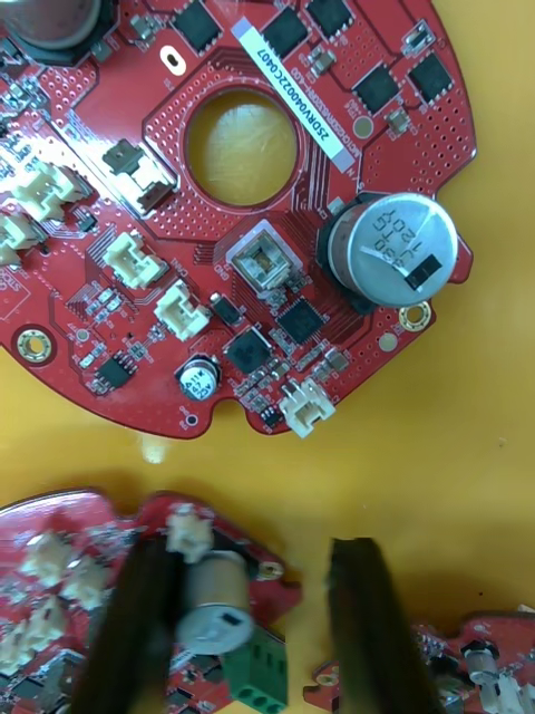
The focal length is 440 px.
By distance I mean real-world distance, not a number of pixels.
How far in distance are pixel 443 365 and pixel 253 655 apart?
0.086 metres

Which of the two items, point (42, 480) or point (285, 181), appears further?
point (42, 480)

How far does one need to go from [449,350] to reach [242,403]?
44 millimetres

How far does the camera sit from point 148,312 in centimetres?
7.7

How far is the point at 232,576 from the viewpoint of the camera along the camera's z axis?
96 millimetres

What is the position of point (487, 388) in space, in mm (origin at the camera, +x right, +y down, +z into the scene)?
(48, 9, 91)

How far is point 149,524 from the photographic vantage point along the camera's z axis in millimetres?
99

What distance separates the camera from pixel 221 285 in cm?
7.7

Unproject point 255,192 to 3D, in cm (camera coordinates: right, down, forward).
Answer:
(0.0, -2.8, 7.9)

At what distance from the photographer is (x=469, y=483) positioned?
0.099 m

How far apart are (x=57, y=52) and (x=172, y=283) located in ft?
0.127

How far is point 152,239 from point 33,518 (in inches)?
2.64

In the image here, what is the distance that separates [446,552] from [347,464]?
0.117 ft

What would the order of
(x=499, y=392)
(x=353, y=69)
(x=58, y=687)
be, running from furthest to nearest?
(x=58, y=687)
(x=499, y=392)
(x=353, y=69)

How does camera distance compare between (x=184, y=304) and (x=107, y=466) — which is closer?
(x=184, y=304)

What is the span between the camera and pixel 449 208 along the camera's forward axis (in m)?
0.080

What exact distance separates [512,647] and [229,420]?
84mm

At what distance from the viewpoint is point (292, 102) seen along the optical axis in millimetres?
71

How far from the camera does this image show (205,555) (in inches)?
3.92

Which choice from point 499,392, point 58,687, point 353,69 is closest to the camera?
point 353,69

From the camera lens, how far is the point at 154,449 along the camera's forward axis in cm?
10.0

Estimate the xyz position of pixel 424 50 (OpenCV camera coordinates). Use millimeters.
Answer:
(27, -48, 70)
